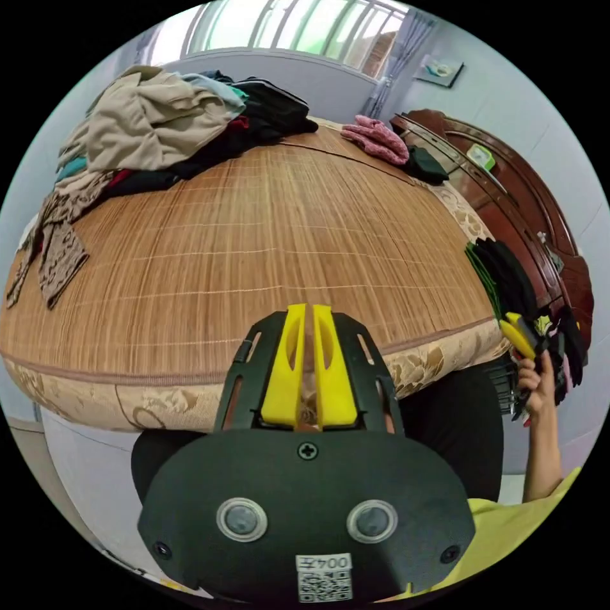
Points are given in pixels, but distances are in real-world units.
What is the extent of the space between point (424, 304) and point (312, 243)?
0.280 metres

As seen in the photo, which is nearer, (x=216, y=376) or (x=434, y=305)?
(x=216, y=376)

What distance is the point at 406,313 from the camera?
1.059 feet

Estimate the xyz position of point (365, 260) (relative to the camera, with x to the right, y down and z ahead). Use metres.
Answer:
(0.125, -0.092, 0.354)

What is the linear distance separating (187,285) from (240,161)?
17.69 inches

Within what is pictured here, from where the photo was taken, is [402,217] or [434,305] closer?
[434,305]

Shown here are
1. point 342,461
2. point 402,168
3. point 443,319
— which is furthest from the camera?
point 402,168

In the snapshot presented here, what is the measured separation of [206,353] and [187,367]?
31 millimetres

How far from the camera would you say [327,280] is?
0.304 metres

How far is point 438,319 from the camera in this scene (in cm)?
34.5

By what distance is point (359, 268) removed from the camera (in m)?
0.340

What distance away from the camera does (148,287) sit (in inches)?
8.42

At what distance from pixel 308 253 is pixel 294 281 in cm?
6.9

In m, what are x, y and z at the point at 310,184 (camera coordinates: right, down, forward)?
(0.013, -0.336, 0.437)

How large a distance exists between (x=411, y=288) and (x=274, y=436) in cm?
40.4

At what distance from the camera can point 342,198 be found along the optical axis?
44.5cm

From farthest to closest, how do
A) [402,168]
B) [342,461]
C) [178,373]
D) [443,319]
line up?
[402,168], [443,319], [178,373], [342,461]

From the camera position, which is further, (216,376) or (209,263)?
(209,263)

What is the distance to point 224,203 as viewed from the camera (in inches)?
12.79

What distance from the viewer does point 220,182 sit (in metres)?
0.357

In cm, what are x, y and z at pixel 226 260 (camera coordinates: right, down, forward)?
(-12.4, -7.0, 26.6)

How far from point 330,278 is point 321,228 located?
0.126 m

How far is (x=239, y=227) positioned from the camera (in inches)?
11.85
